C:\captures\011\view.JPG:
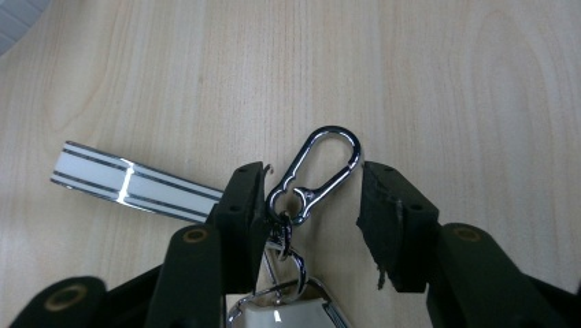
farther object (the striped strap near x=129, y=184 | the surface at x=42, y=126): the surface at x=42, y=126
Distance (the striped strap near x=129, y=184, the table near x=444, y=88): 130mm
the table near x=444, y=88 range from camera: 121mm
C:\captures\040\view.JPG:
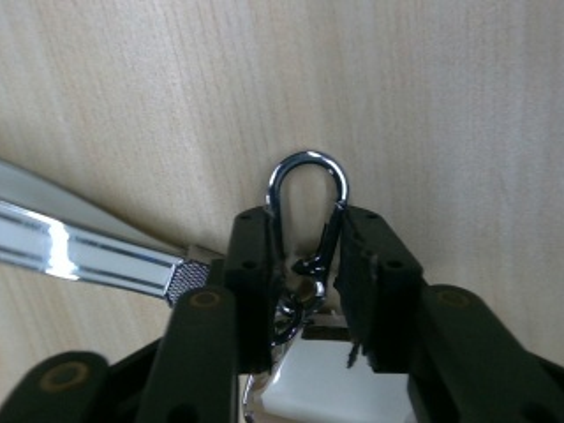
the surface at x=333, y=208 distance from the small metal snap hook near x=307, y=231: 8mm
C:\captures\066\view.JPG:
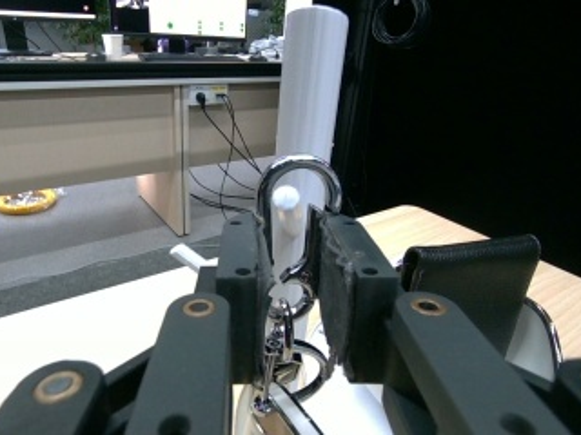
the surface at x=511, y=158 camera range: 1085mm
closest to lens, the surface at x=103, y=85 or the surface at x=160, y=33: the surface at x=103, y=85
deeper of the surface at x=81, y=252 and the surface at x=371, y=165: the surface at x=81, y=252
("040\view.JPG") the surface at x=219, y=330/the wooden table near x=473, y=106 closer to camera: the surface at x=219, y=330
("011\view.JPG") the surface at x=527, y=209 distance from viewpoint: 108mm
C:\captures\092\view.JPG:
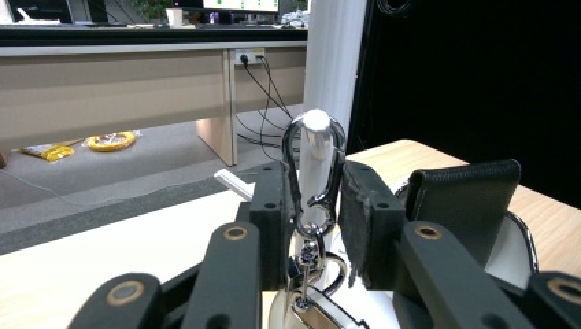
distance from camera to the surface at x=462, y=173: 224mm
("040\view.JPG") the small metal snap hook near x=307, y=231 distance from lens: 92mm
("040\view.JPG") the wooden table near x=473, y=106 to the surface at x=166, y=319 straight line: 98mm
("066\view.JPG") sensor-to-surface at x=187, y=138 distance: 1687mm
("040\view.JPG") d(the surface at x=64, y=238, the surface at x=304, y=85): 68mm
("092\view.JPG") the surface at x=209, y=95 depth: 1624mm
